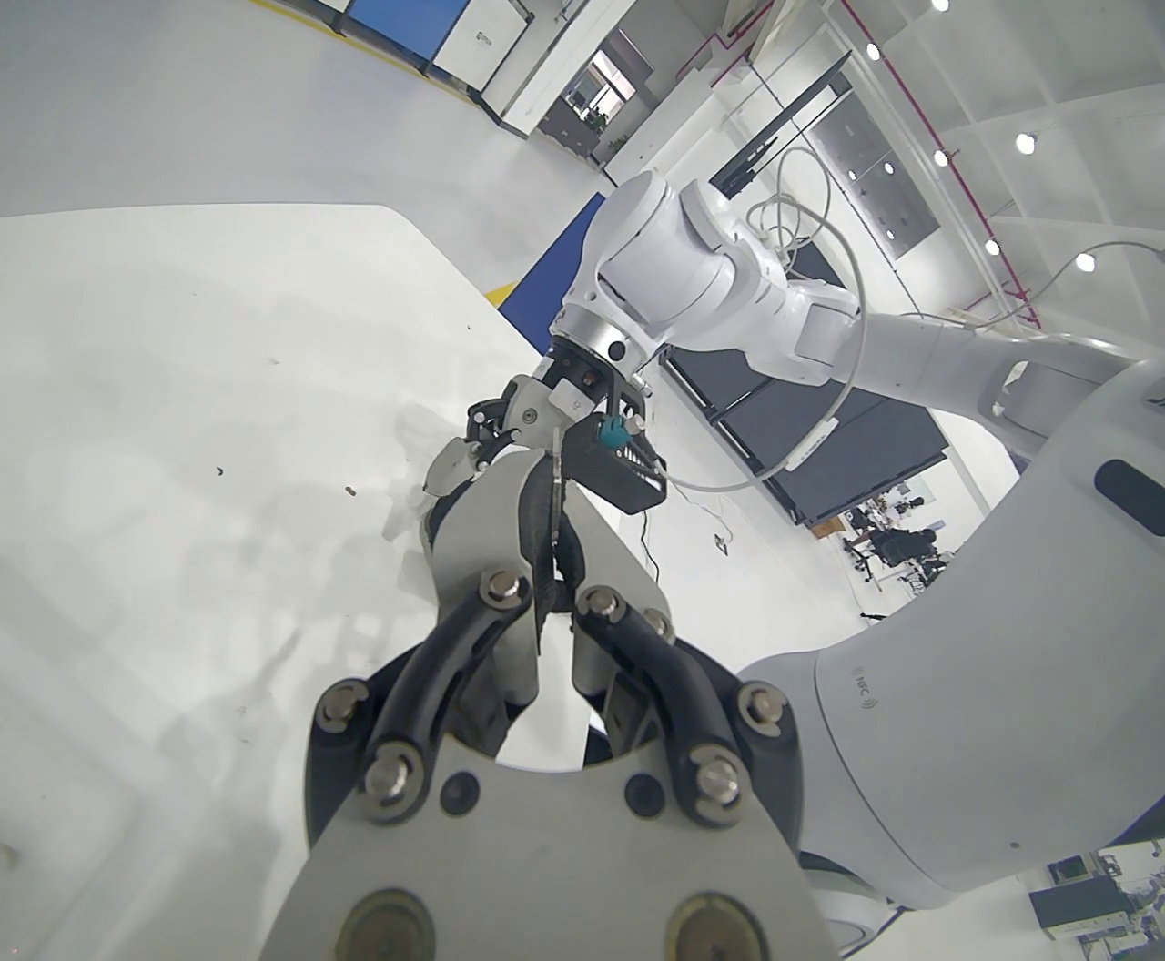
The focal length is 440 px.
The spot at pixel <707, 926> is 25.3 cm above the tabletop.
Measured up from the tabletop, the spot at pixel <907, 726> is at 21.7 cm.
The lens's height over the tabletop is 29.2 cm.
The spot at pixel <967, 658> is 27.7 cm above the tabletop.
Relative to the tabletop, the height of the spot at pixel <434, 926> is 23.2 cm.
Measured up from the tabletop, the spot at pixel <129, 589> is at 0.0 cm.
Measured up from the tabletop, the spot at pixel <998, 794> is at 25.0 cm.
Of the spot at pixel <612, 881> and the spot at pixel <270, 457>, the spot at pixel <270, 457> is lower.
